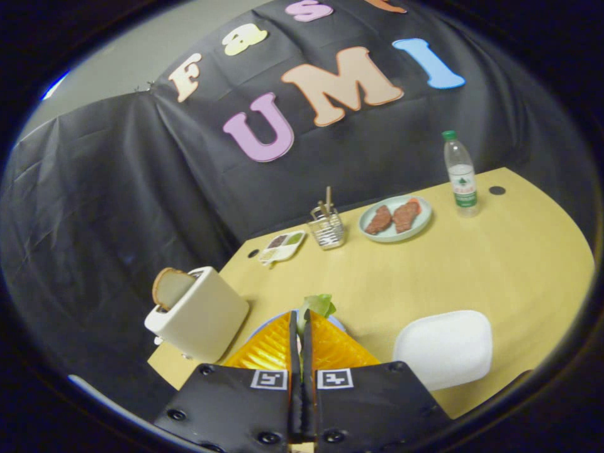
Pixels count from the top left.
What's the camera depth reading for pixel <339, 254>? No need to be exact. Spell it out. Fifty-three centimetres.
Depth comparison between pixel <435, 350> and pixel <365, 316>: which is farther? Pixel <365, 316>.
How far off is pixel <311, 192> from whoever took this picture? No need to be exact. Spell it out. Eighty-eight centimetres.
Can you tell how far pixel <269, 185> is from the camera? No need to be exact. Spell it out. Ninety-two centimetres.
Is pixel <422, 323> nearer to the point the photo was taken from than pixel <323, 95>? Yes.
